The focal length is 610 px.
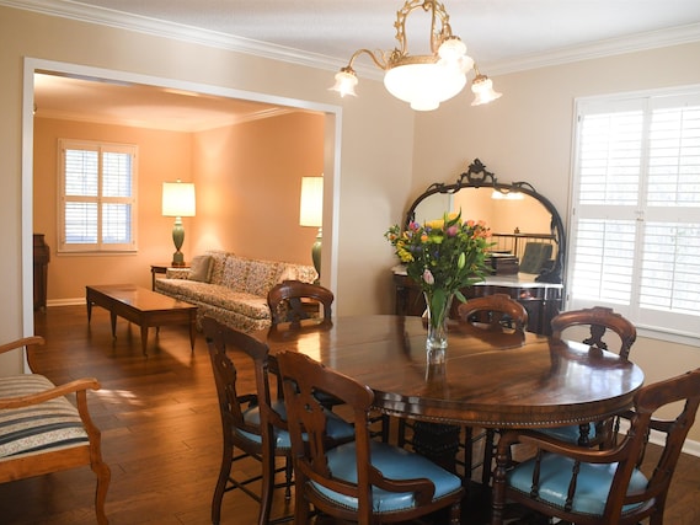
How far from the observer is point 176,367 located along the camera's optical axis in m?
5.42

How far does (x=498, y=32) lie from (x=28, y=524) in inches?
147

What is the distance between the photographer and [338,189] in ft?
16.4

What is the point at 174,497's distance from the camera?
2991 millimetres

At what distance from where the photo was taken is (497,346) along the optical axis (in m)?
2.84

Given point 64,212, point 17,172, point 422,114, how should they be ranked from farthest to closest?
point 64,212 > point 422,114 > point 17,172

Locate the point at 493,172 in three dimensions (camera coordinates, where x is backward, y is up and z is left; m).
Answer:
(-4.81, 0.71, -1.13)

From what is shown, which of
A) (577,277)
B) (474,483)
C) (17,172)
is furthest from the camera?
(577,277)

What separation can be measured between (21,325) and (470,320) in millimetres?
2694

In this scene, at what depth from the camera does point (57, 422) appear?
2567mm

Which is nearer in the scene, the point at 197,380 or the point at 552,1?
the point at 552,1

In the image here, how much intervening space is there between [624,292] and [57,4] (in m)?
3.96

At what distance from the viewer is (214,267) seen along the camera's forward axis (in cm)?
780

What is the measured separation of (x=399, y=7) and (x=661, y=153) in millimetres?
1872

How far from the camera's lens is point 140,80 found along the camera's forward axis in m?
3.99

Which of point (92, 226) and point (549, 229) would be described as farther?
point (92, 226)

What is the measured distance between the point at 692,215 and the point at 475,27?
5.80 feet

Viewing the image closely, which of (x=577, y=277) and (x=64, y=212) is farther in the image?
(x=64, y=212)

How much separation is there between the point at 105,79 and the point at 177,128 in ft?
18.1

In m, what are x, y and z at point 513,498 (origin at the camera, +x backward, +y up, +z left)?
(-2.14, -0.83, -0.57)

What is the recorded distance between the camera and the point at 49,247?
8.40m

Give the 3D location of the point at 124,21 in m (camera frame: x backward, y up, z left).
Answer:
(-3.87, 1.51, 1.41)

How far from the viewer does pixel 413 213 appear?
5310mm
